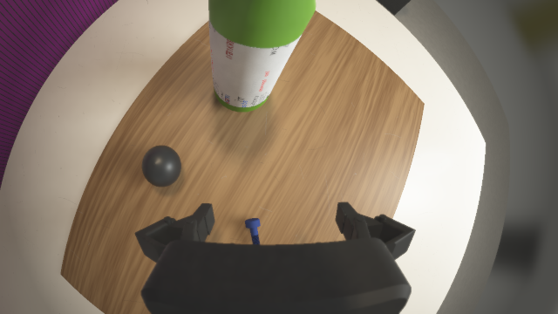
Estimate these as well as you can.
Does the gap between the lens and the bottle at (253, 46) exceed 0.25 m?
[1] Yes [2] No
2
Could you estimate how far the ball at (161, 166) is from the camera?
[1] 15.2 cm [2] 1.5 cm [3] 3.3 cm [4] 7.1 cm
1
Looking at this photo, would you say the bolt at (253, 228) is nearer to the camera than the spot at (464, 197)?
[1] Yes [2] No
1
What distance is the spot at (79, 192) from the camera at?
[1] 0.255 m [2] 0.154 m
2
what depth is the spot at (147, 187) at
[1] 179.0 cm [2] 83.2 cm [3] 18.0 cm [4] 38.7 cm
3
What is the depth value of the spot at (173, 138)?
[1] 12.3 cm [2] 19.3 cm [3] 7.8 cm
2
